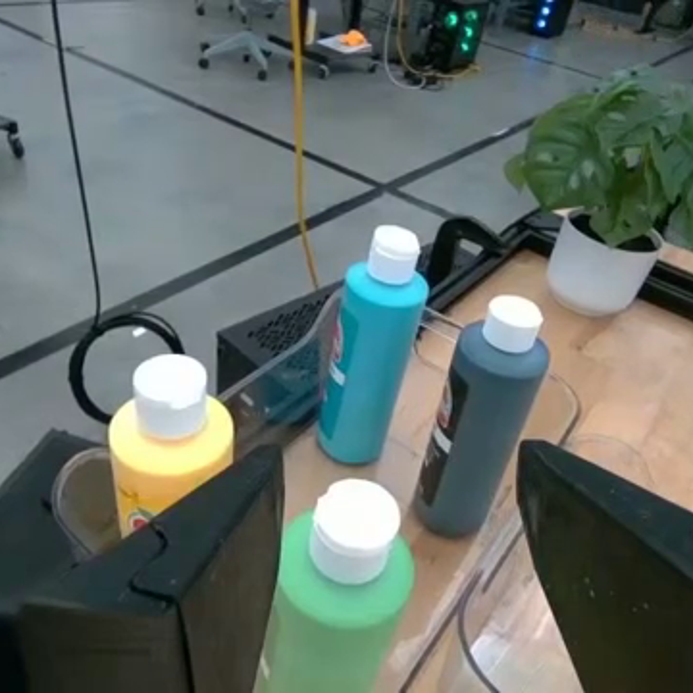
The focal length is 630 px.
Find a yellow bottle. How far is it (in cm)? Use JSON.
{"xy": [172, 426], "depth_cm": 23.7}
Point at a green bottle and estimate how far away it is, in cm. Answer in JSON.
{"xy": [347, 564], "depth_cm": 19.9}
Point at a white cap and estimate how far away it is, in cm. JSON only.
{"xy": [357, 526], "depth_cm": 19.6}
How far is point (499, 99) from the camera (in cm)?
426.5
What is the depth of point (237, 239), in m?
2.364
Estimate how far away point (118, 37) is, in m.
4.167
